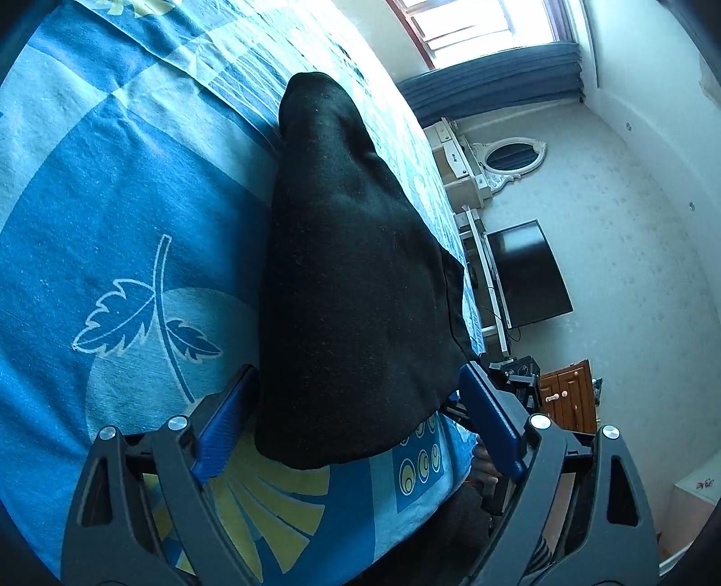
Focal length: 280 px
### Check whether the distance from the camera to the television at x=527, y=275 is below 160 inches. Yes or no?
yes

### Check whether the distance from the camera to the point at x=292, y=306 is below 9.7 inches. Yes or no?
yes

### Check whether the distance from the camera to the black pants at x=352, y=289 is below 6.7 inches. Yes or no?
yes

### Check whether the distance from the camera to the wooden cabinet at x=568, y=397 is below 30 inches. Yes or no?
no

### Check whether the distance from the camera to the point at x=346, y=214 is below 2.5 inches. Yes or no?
no

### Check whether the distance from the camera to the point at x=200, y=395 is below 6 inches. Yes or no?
yes

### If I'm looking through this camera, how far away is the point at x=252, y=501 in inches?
~3.4 inches

